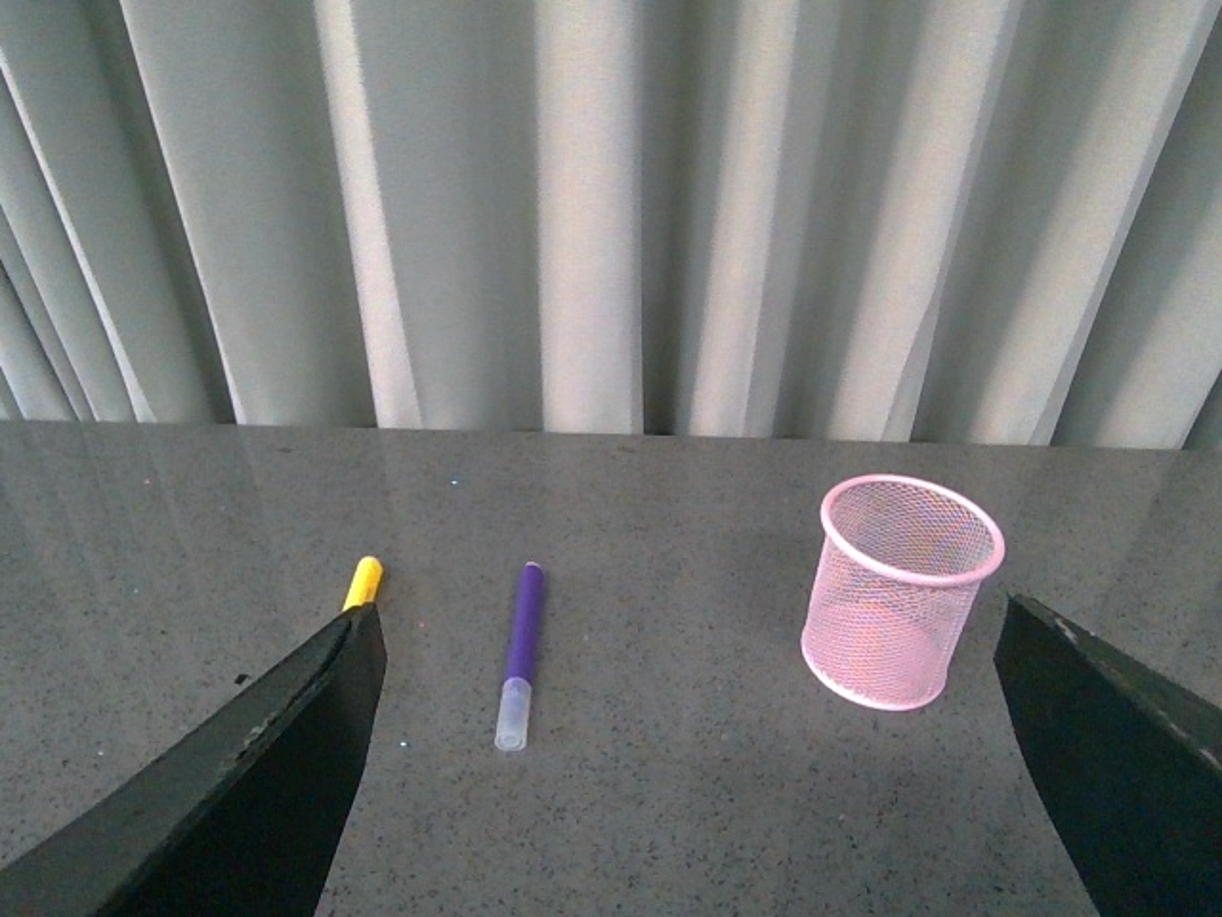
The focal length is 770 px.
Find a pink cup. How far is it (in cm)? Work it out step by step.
Pixel: (909, 549)
Edge pixels: (839, 692), (933, 483)
Size in pixels = √((933 − 839)² + (692 − 483)²) = 229 px
Physical size ≈ 12.5 cm
Distance from the camera = focal length × physical size ÷ size in pixels = 770 × 12.5 ÷ 229 = 42.0 cm
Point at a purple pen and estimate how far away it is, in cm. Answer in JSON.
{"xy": [520, 663], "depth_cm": 42.0}
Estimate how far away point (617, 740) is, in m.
0.387
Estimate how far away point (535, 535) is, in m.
0.538
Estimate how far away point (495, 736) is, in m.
0.387
